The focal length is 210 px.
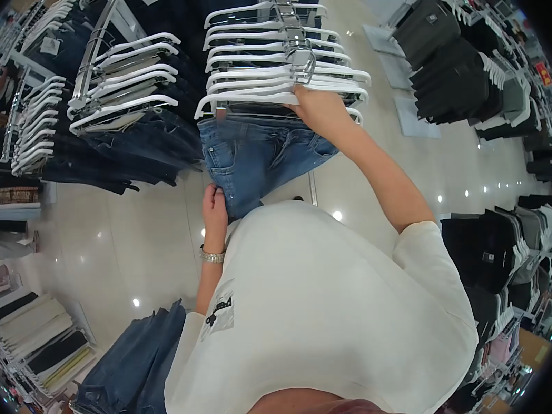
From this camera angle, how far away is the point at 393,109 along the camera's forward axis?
1.591 m

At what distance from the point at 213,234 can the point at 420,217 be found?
0.436 m

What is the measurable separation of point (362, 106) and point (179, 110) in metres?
1.619

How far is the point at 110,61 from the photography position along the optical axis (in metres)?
0.323

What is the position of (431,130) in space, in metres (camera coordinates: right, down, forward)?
(1.648, -0.785, 1.662)

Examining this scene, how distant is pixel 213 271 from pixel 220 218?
0.409 ft

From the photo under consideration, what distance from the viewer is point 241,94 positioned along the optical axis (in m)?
0.363

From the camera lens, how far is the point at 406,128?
1.610m

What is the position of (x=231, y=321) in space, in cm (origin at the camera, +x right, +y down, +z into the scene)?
(-5.5, 14.8, 24.0)

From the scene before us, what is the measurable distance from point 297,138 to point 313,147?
0.216 ft

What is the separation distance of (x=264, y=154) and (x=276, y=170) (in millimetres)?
75

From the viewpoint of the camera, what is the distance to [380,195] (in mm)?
374

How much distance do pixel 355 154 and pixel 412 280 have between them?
0.236 m

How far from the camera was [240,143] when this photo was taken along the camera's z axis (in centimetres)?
44.7

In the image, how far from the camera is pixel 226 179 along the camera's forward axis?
44.6 centimetres

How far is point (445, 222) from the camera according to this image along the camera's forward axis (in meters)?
1.253

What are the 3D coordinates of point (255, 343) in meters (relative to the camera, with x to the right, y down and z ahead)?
(-0.021, 0.157, 0.206)

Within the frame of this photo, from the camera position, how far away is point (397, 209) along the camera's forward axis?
1.174 feet
